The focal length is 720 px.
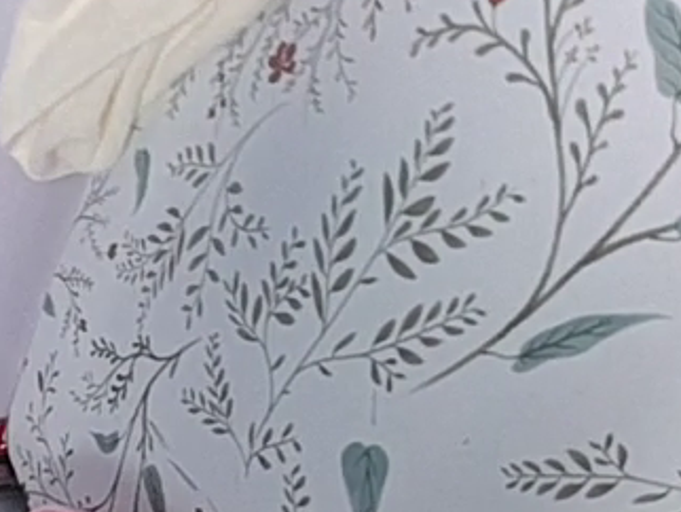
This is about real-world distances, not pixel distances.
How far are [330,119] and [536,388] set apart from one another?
0.107 m

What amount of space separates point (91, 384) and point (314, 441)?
14.8 cm

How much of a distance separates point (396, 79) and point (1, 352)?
0.309 m

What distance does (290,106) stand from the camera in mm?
241

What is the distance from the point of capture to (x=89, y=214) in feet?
1.094

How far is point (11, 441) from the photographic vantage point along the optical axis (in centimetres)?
39.8

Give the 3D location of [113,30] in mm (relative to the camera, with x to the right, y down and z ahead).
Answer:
(-91, -89, 269)

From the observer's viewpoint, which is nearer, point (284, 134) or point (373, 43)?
point (373, 43)

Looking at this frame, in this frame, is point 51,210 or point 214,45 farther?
point 51,210

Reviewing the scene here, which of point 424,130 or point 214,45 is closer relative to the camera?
point 424,130

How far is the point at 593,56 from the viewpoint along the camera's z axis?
0.552 ft

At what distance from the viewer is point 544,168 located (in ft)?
0.576

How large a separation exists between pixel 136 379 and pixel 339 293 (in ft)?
0.405

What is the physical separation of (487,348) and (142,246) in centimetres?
17.0

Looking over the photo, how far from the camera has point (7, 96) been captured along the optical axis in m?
0.289

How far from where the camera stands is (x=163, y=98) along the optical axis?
295 millimetres

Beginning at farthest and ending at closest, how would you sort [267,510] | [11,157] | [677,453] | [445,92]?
[11,157]
[267,510]
[445,92]
[677,453]

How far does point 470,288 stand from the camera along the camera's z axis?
188 millimetres

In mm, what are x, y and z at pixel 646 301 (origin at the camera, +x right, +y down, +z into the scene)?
(70, 10, 155)

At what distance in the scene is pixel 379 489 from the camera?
205mm

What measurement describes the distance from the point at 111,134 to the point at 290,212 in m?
0.113

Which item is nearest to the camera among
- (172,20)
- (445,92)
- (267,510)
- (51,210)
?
(445,92)

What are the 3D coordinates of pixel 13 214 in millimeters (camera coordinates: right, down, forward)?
(-168, -24, 347)
